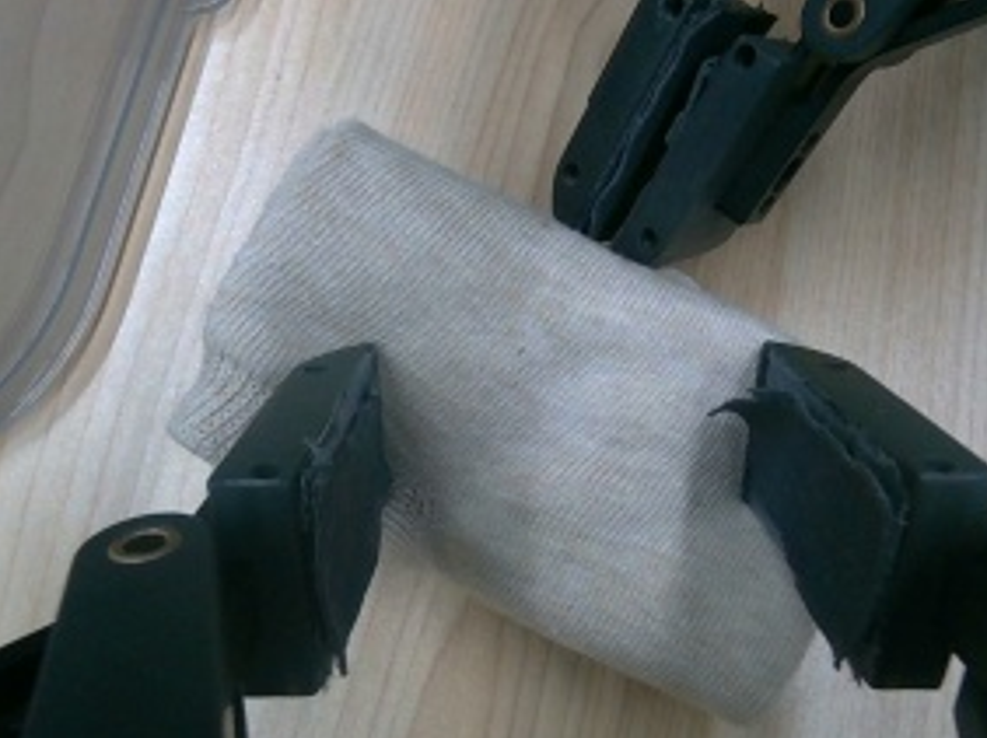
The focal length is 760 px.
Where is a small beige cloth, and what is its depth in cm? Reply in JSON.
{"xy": [561, 358], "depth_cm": 9.4}
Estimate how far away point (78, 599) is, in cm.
6.0
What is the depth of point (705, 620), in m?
0.094
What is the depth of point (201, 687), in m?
0.053
